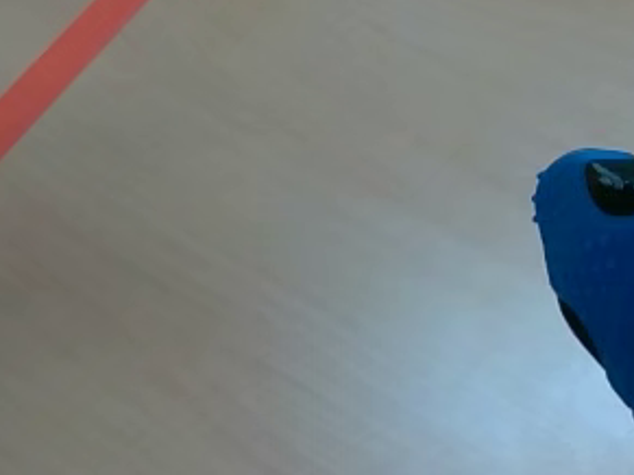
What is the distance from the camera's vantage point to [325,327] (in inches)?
12.31

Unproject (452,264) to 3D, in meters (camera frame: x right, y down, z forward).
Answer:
(0.051, 0.010, 0.328)

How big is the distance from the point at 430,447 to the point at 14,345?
14.8 cm

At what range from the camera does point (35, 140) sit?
1.110 feet

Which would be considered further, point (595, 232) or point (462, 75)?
point (462, 75)

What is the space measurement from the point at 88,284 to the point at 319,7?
6.44 inches

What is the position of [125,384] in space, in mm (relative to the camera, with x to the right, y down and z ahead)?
(-66, 50, 297)

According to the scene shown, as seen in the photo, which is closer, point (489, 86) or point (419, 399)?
point (419, 399)

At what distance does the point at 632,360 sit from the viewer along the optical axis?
0.330ft

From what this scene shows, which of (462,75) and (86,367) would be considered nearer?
(86,367)

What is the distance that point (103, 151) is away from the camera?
339 mm

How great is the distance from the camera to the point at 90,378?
29.7cm

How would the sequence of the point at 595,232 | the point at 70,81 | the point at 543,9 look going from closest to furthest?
the point at 595,232 < the point at 70,81 < the point at 543,9

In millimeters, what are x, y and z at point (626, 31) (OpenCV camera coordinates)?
(141, -94, 388)

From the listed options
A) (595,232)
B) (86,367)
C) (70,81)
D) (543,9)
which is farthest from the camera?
(543,9)

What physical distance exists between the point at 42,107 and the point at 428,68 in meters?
0.17

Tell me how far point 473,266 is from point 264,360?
0.286ft

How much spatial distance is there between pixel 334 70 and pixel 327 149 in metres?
0.04

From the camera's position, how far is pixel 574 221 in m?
0.11

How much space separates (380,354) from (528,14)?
180 millimetres

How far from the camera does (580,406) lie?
0.31m

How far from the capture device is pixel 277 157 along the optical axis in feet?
1.13

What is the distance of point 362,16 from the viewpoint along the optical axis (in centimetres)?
38.1
